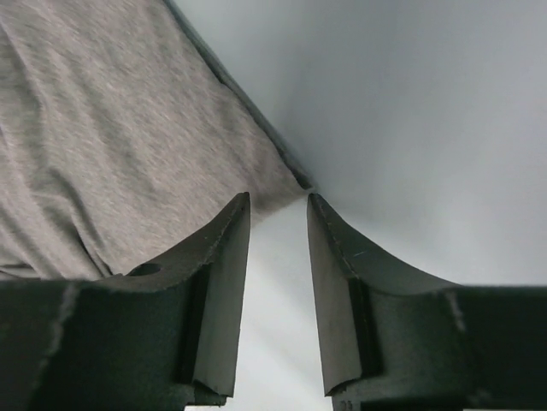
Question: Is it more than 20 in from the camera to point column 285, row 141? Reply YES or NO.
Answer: NO

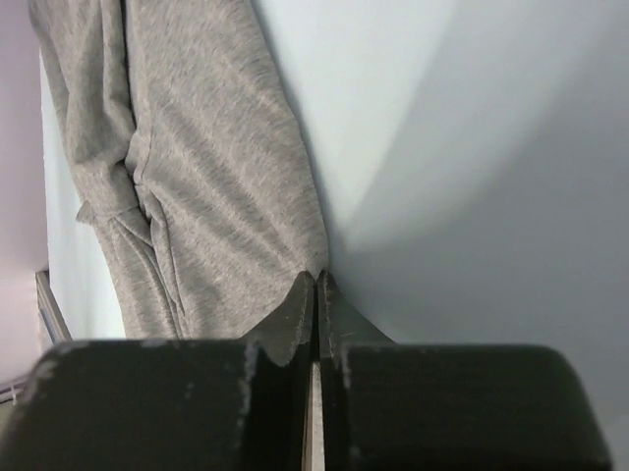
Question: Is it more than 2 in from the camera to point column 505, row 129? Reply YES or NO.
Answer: YES

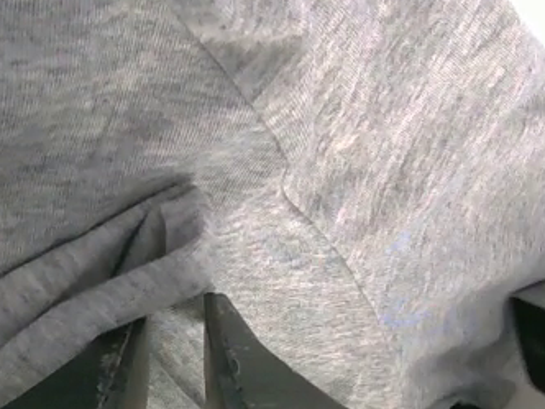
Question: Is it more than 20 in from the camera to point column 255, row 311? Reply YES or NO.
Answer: NO

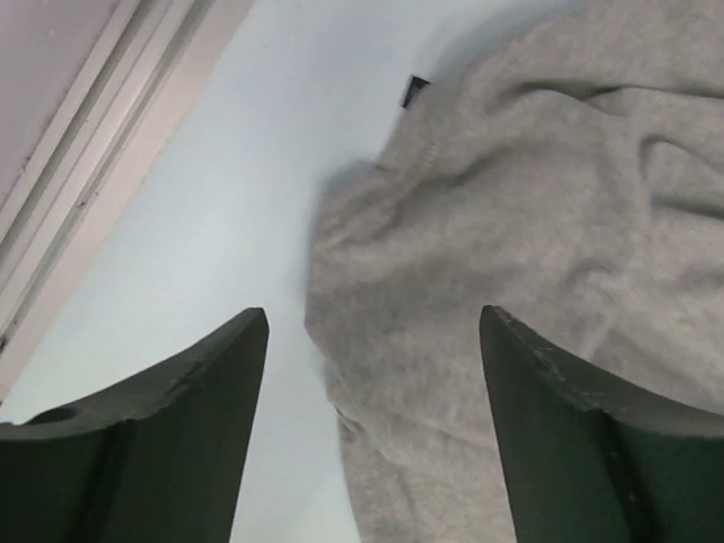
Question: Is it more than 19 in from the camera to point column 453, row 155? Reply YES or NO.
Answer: NO

